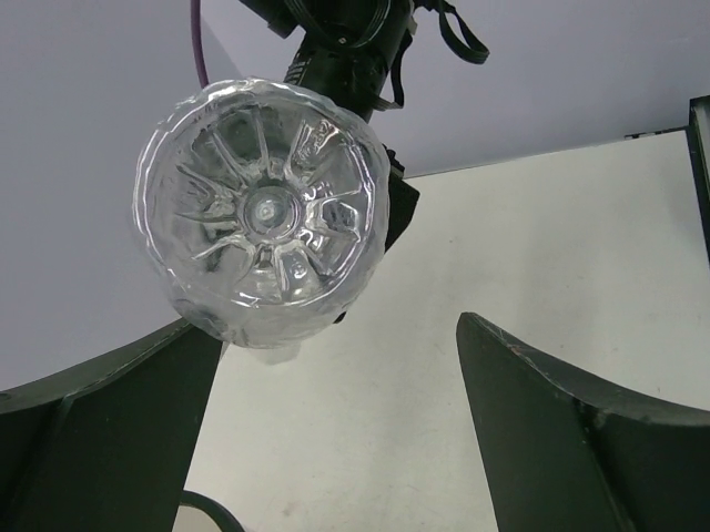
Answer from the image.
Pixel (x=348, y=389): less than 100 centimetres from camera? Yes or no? yes
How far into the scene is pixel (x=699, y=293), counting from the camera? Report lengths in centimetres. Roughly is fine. 47 centimetres
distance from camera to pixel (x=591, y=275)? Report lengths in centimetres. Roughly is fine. 55 centimetres
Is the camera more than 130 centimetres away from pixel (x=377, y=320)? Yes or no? no
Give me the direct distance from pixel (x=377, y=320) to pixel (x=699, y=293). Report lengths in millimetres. 395 millimetres
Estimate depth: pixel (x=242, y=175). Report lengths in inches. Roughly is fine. 4 inches
